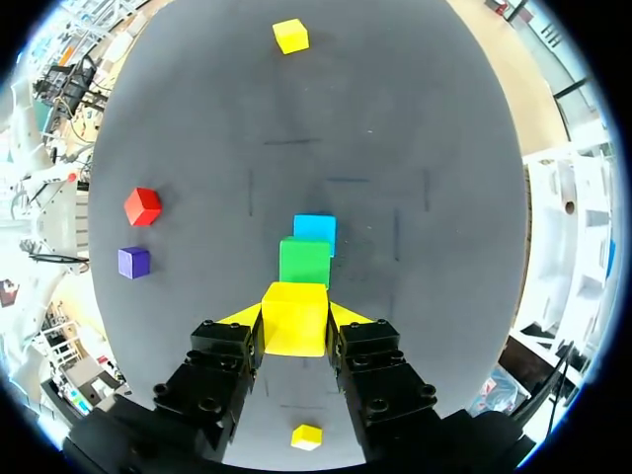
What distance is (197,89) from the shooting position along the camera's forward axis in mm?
184

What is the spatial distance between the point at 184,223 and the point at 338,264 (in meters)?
0.158

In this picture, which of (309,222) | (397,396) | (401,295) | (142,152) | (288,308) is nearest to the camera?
(397,396)

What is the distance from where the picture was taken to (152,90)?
19.2cm

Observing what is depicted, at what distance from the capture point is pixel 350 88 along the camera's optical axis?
168mm

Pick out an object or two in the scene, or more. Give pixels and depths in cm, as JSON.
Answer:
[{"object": "held yellow cube", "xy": [294, 307], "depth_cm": 9.0}]

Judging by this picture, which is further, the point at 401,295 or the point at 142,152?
the point at 142,152

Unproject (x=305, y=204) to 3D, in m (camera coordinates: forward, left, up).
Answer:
(0.179, -0.003, 0.022)

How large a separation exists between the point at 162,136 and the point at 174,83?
0.084m

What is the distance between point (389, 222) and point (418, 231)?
0.098 ft

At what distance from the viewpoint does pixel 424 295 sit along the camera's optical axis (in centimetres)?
17.0

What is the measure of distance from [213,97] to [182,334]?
11.02 inches

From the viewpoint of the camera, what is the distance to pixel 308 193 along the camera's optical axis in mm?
178

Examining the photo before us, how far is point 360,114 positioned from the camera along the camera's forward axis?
169 millimetres

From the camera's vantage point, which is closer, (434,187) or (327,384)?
(434,187)

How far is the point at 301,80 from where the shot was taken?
17.2cm

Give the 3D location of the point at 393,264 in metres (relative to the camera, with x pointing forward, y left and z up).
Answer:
(0.173, -0.081, -0.030)

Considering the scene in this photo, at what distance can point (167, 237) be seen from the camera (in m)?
0.195
